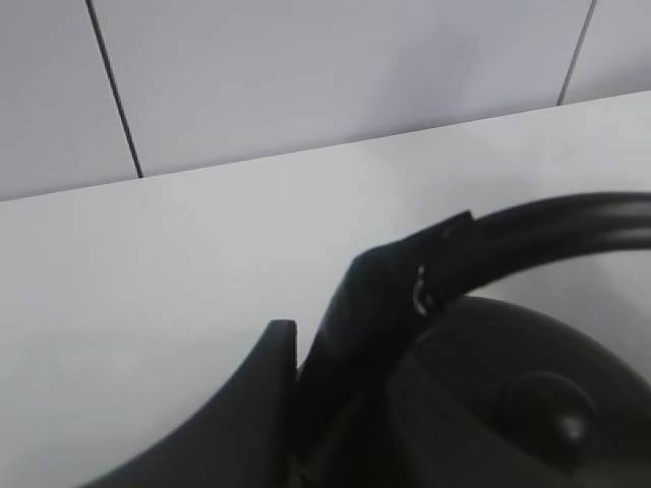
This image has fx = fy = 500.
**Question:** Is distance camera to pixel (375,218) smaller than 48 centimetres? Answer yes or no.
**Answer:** Yes.

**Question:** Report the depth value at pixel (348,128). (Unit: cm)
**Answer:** 45.5 centimetres.

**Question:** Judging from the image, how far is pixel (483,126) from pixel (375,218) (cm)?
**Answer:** 17.4 centimetres.

